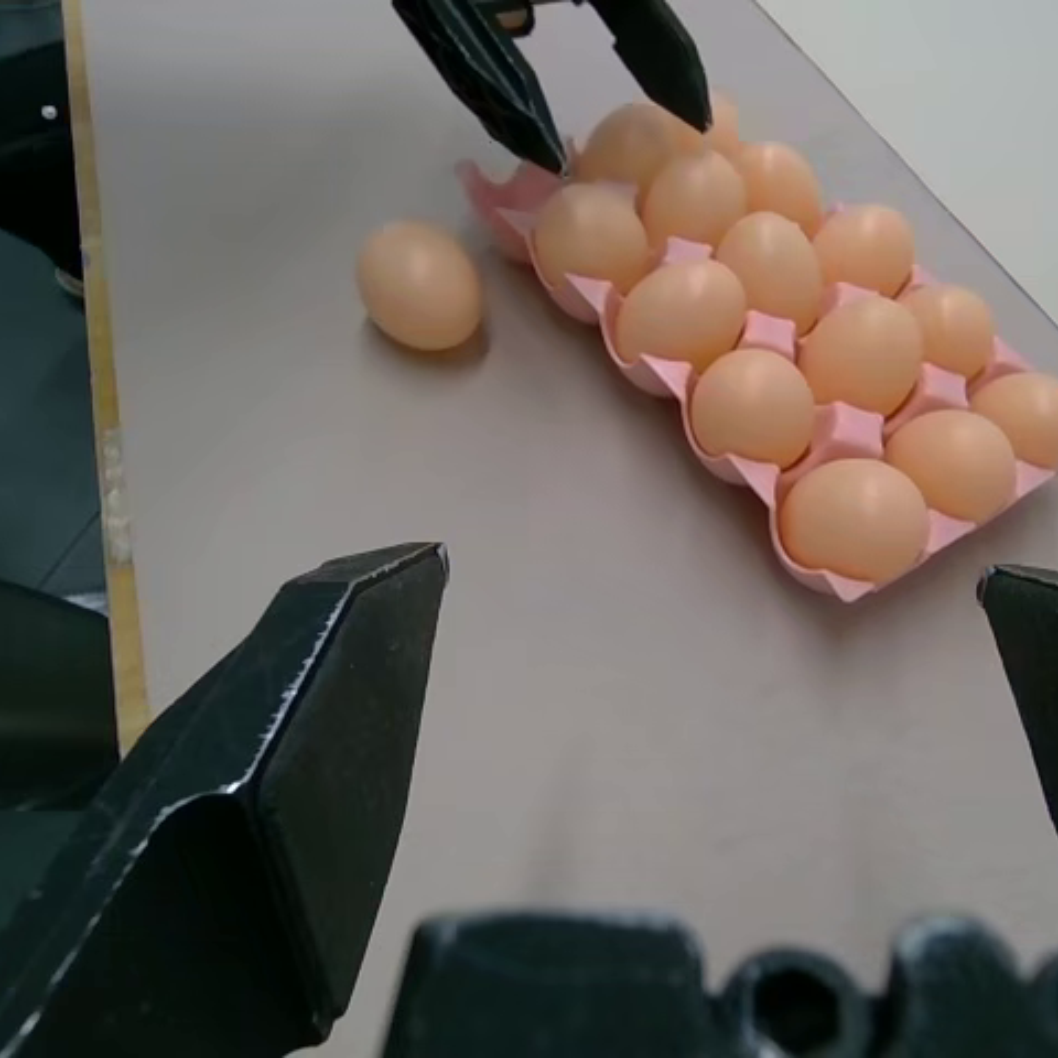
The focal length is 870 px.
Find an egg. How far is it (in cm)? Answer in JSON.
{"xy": [419, 287], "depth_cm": 28.4}
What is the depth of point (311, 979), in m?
0.064
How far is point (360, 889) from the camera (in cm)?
7.2
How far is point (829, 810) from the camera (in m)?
0.226
